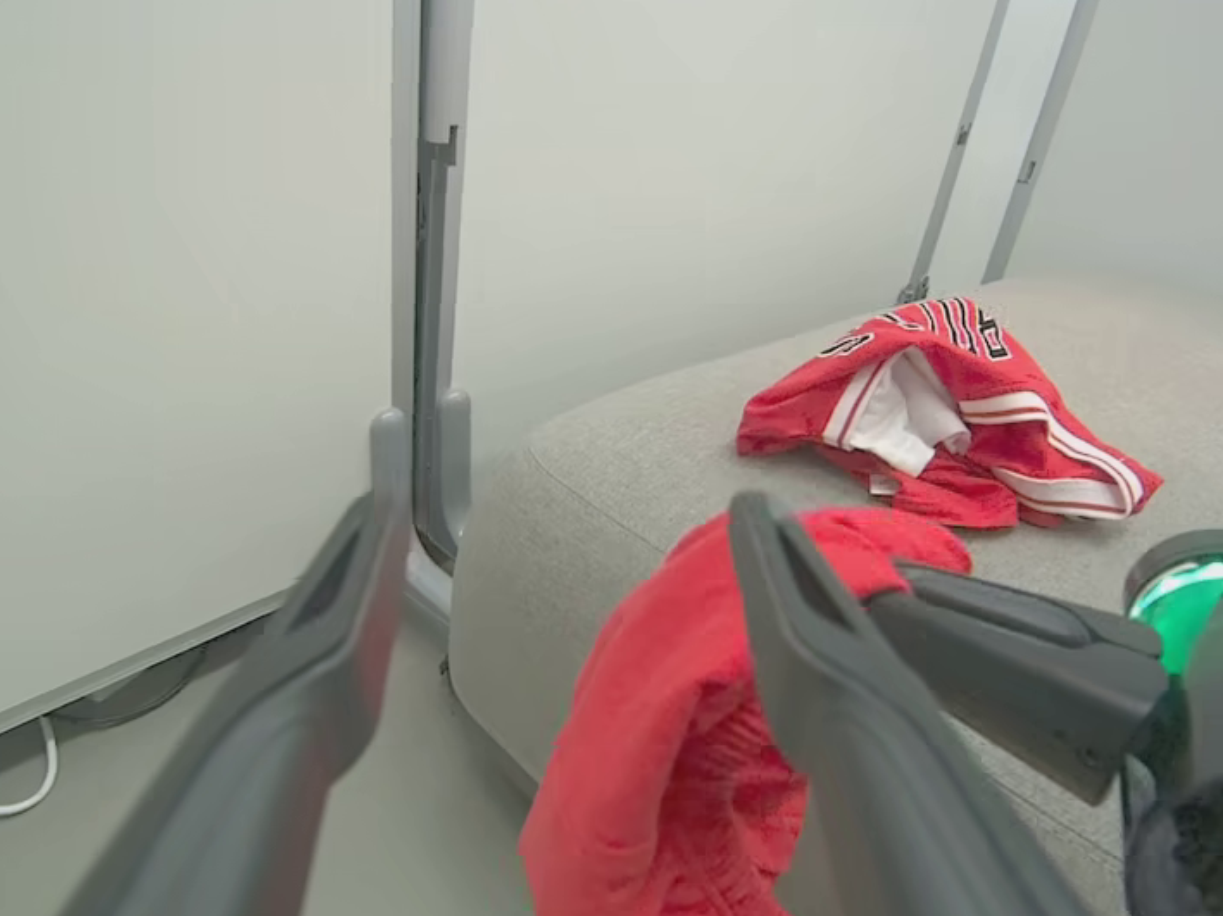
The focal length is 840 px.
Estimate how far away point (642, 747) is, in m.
0.150
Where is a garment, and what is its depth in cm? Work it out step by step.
Pixel: (920, 399)
Edge pixels: (808, 360), (1160, 482)
Apparent size = √((1160 − 808)² + (482 − 360)²) = 373 px
Actual size ≈ 21.1 cm
Depth = focal length × actual size / apparent size = 840 × 21.1 / 373 = 47.5 cm
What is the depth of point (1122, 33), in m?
1.209
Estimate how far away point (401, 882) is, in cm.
64.4
